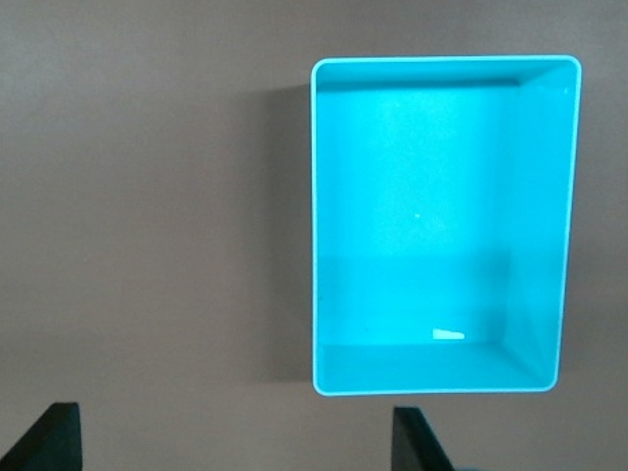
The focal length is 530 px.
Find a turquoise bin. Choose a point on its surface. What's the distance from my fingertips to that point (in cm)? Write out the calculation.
Where the fingertips would meet: pixel (241, 418), depth ≈ 16.4 cm
Turquoise bin: pixel (445, 154), depth ≈ 57.3 cm
Forward = object depth - fingertip depth = 57.3 - 16.4 = 40.9 cm
Right of the fingertips ≈ 19.3 cm
Down from the fingertips ≈ -13.5 cm
Straight-line distance = √(forward² + right² + down²) = √(40.9² + 19.3² + (-13.5)²) = 47.2 cm
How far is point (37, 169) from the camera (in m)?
0.582
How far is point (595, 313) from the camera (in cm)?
59.8
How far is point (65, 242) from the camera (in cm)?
59.4
